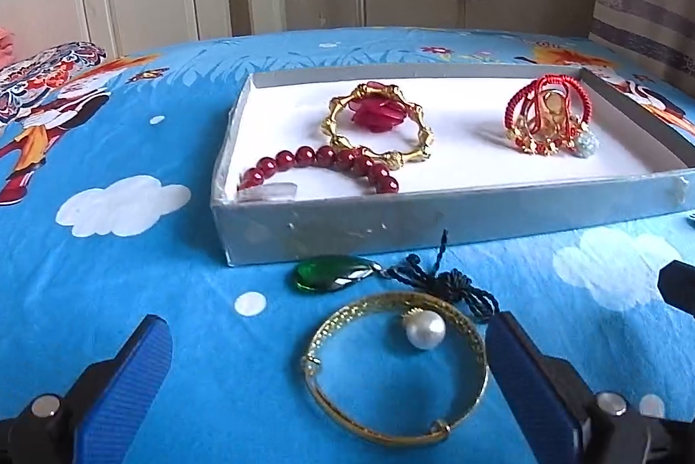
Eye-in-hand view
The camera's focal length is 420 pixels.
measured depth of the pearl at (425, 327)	13.6 centimetres.
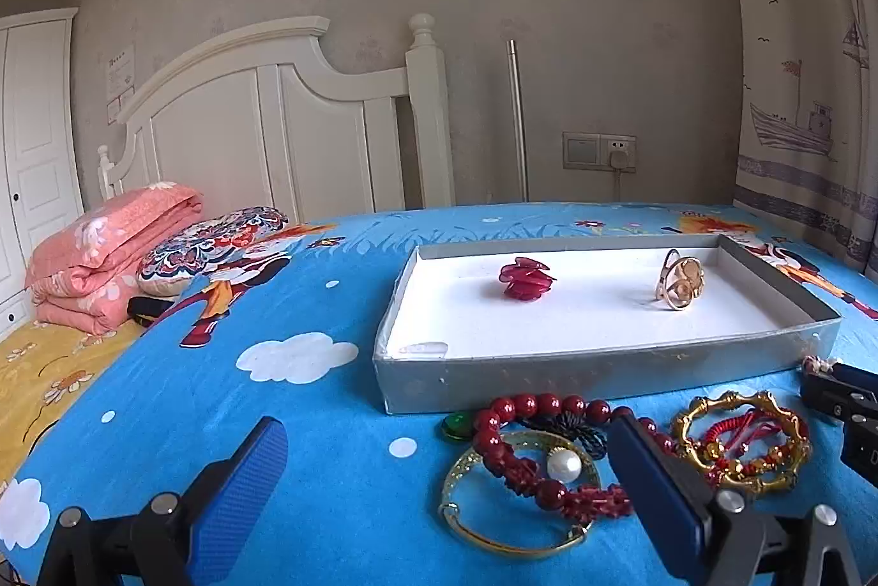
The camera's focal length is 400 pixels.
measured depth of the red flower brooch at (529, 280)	27.0 centimetres.
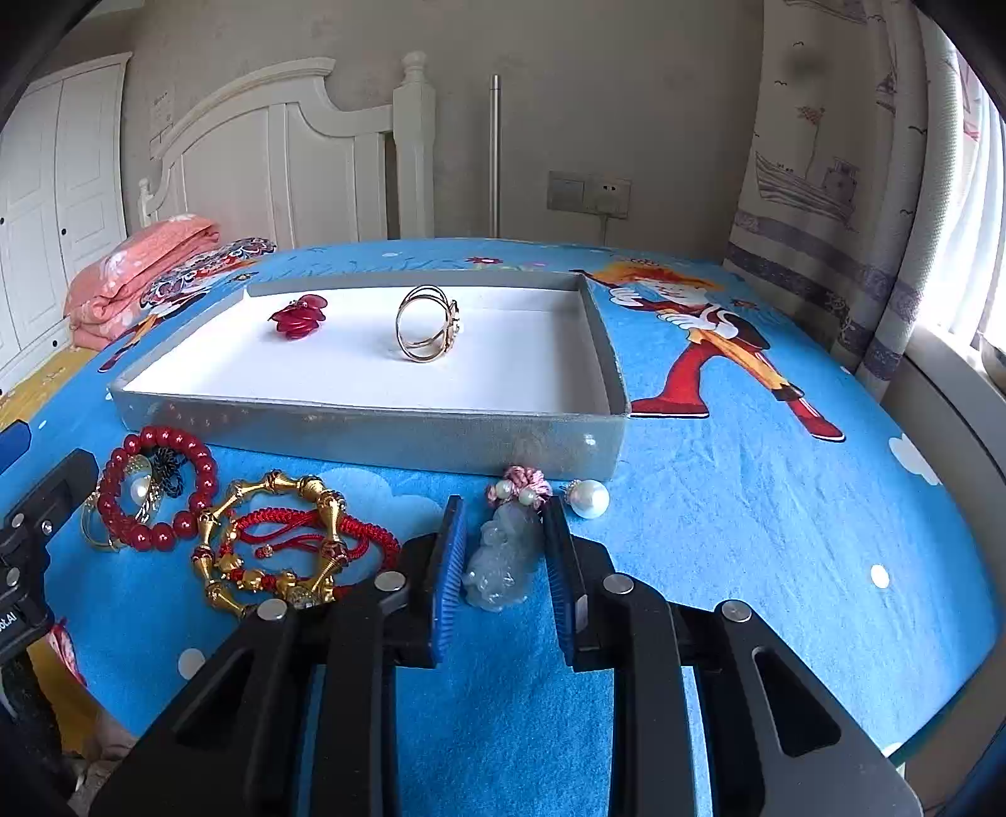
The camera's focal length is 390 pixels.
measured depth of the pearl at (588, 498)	12.8 centimetres.
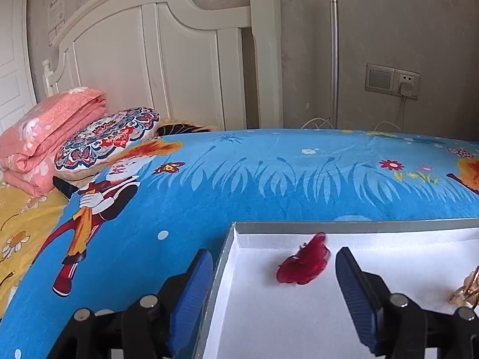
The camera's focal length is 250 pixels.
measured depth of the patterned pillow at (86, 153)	49.8 centimetres.
